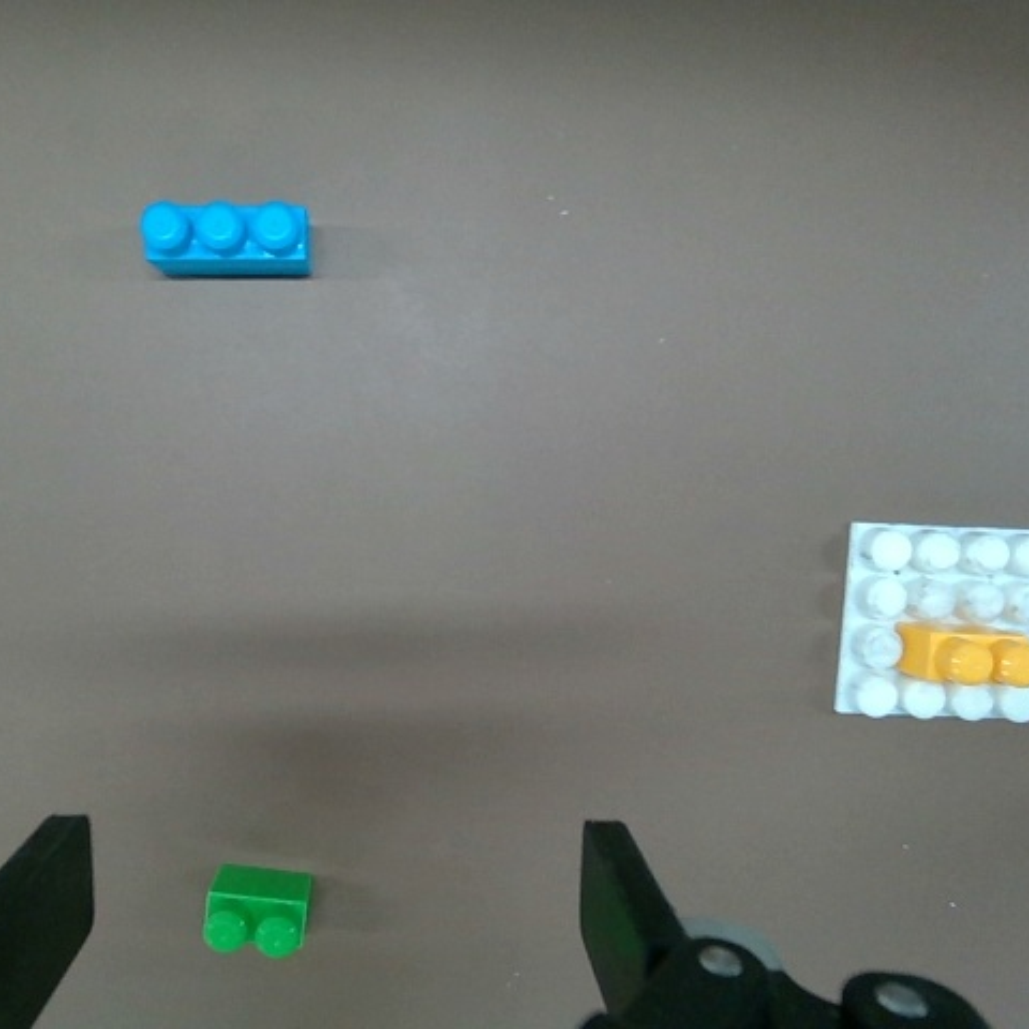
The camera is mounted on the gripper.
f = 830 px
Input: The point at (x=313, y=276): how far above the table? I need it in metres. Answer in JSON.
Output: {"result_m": 0.000}
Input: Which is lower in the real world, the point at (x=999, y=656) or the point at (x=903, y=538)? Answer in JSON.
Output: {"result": "point at (x=903, y=538)"}
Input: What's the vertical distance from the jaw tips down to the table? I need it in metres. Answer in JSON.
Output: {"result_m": 0.378}
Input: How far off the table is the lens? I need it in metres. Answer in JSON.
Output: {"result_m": 0.536}
